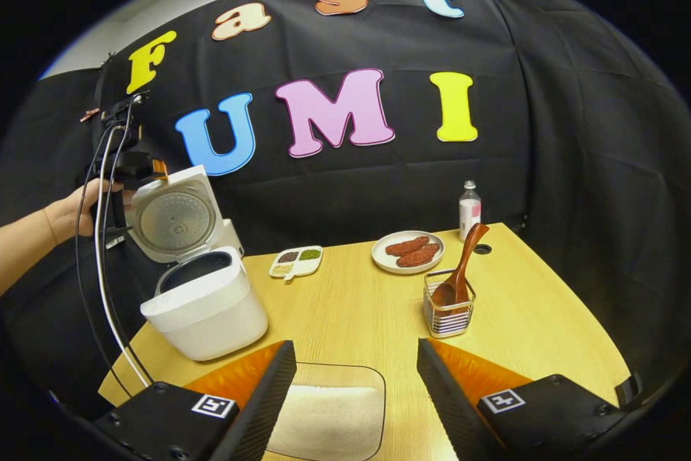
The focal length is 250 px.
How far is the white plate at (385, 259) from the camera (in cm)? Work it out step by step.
Physical size ≈ 20.3 cm
Opposite edges: (371, 252), (443, 252)
Apparent size = 443 − 371 = 72 px
Depth = focal length × physical size ÷ apparent size = 250 × 20.3 ÷ 72 = 70.5 cm
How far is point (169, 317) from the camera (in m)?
0.308
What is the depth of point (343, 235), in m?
0.915
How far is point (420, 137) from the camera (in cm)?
76.1
